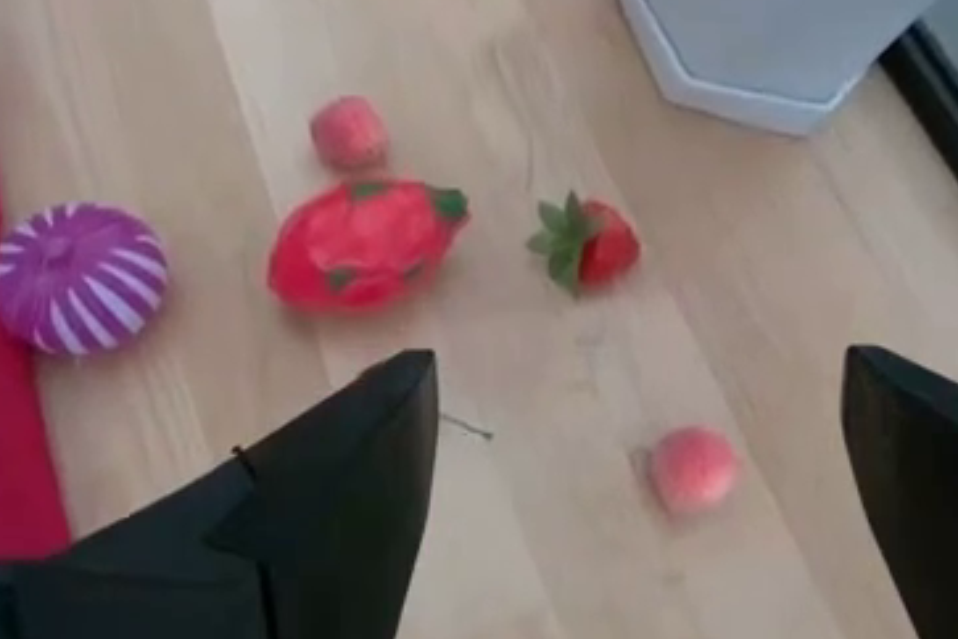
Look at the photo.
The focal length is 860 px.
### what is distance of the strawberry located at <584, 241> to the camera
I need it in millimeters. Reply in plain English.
The distance between the lens and the strawberry located at <584, 241> is 333 millimeters.

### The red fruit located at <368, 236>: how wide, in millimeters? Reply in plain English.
Side to side, the width of the red fruit located at <368, 236> is about 62 millimeters.

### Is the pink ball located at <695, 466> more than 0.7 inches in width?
yes

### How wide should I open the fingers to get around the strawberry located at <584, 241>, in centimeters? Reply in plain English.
For the strawberry located at <584, 241>, the width is 3.5 centimeters.

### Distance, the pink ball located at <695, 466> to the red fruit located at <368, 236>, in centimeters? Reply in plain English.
The segment joining the pink ball located at <695, 466> and the red fruit located at <368, 236> has a length of 14.3 centimeters.

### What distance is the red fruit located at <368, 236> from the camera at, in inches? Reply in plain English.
The range from the camera to the red fruit located at <368, 236> is 12.0 inches.

